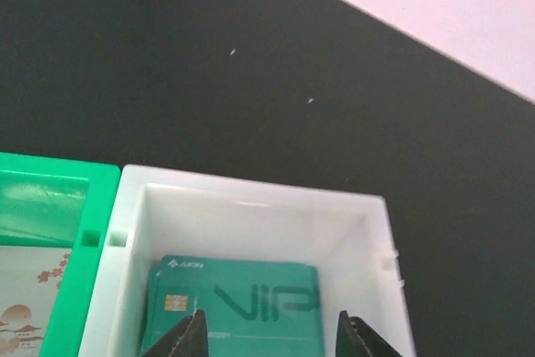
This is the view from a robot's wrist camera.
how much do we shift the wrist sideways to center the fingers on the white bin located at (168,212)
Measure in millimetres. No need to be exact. left by 48
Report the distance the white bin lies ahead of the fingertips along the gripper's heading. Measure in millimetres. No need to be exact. 76
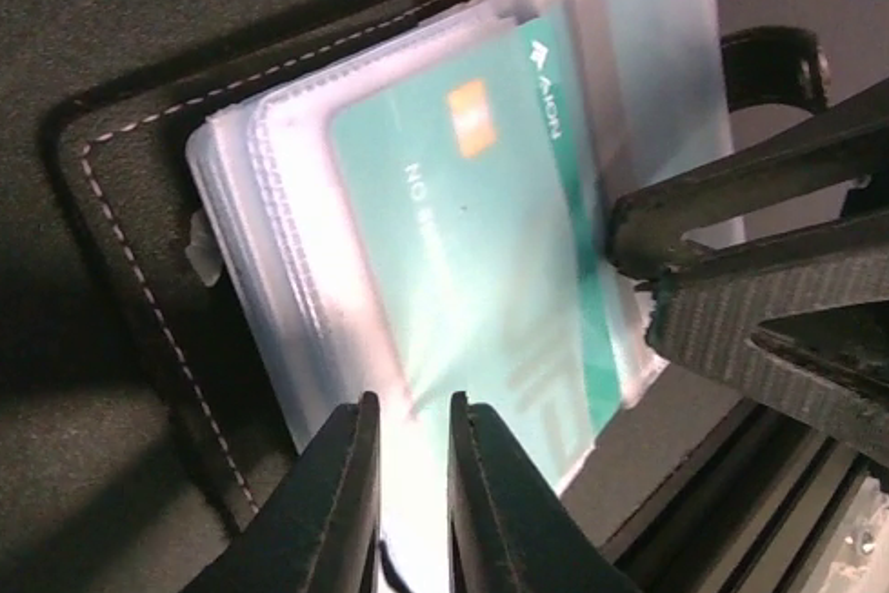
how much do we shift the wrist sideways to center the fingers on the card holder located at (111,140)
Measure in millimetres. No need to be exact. left by 37
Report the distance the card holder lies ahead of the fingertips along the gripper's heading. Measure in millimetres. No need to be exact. 9
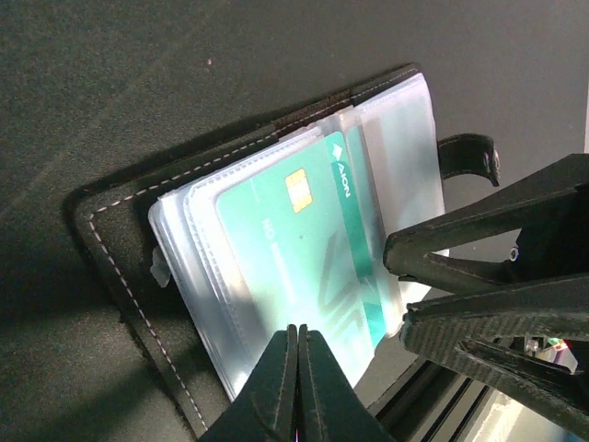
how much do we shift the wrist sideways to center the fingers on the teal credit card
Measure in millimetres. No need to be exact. left by 2
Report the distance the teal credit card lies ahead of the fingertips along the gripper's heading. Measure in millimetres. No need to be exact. 23
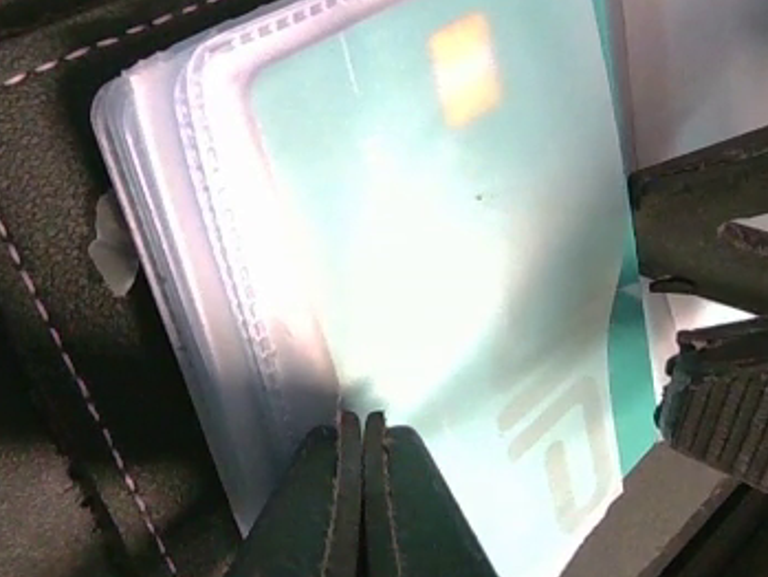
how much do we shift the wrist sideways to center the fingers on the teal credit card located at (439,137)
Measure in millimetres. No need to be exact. right by 8
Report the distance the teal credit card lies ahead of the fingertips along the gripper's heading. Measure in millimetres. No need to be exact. 17
